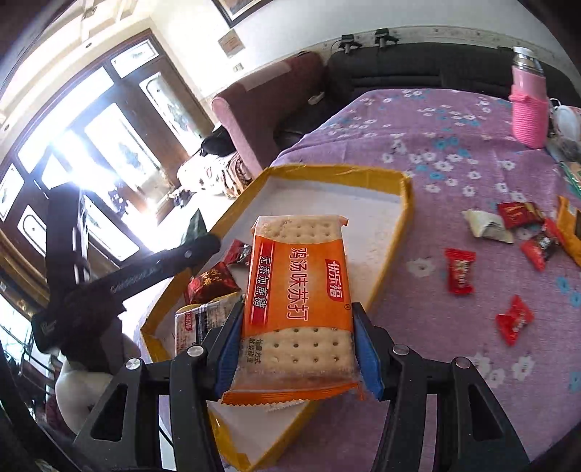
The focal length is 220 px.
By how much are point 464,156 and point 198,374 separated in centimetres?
38.1

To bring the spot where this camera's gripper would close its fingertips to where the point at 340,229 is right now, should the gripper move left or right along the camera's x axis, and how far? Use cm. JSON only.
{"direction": "right", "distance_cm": 2.7}

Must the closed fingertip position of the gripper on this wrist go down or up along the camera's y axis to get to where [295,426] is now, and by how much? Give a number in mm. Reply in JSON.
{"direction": "down", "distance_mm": 84}

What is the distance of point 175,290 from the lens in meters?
0.269

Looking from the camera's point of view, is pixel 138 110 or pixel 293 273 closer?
pixel 293 273

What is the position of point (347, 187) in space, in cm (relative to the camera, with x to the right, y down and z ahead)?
(6.7, -8.2, 28.3)

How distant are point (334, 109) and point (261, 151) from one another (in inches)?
22.50

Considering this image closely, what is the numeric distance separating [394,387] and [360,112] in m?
0.563

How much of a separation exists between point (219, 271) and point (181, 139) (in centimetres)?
324.1

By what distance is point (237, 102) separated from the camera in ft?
3.453

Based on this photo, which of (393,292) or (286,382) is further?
(393,292)

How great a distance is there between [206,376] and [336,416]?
134mm

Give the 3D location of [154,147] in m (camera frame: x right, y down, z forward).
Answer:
(-1.928, -1.380, 2.348)

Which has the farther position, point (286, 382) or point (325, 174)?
point (325, 174)

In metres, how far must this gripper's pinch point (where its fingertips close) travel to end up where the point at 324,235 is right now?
0.050

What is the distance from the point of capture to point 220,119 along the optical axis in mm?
1175

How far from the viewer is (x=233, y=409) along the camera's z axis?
0.170m

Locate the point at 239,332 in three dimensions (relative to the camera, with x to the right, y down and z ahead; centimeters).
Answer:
(-2.7, 3.9, 9.9)

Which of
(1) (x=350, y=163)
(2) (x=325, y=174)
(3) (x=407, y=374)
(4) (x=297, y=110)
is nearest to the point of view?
(3) (x=407, y=374)

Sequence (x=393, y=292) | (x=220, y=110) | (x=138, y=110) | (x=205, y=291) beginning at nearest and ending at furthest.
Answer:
1. (x=393, y=292)
2. (x=205, y=291)
3. (x=220, y=110)
4. (x=138, y=110)

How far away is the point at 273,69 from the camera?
112.8 centimetres

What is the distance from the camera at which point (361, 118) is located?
434mm

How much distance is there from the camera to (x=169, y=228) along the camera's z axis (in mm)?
2411

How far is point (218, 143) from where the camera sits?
1670 mm

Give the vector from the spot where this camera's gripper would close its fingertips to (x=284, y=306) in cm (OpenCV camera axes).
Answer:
(-0.7, -0.8, -1.8)

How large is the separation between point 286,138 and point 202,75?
2.207 metres

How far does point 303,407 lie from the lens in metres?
0.121
